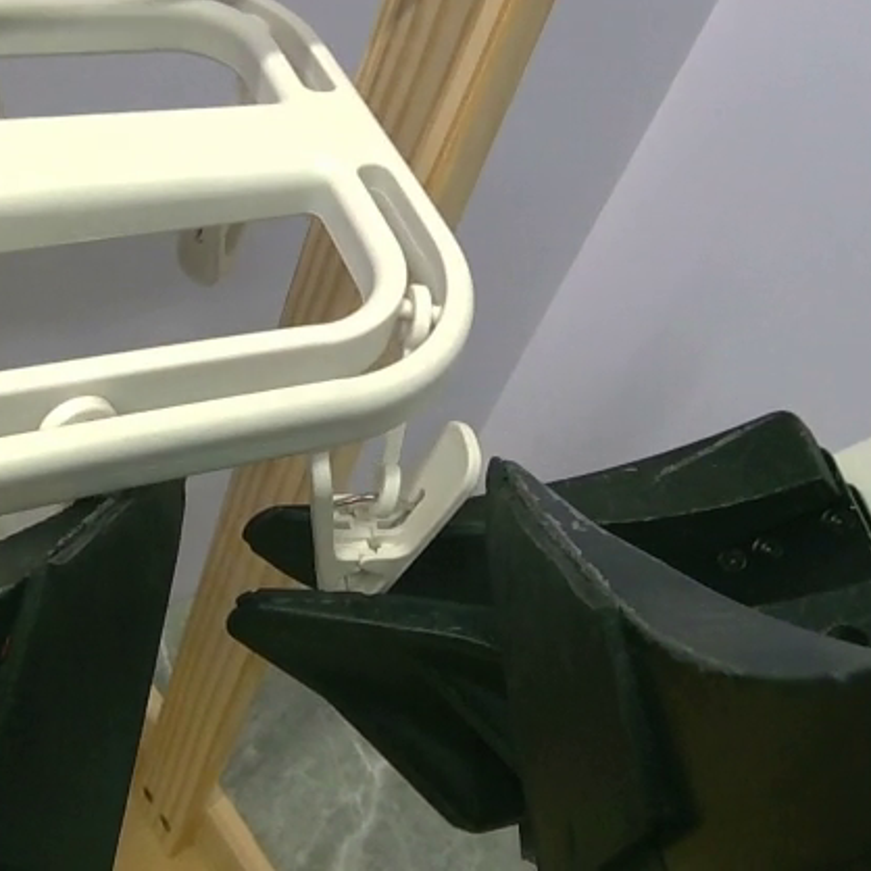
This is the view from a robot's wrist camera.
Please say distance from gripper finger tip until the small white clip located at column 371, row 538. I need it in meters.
0.023 m.
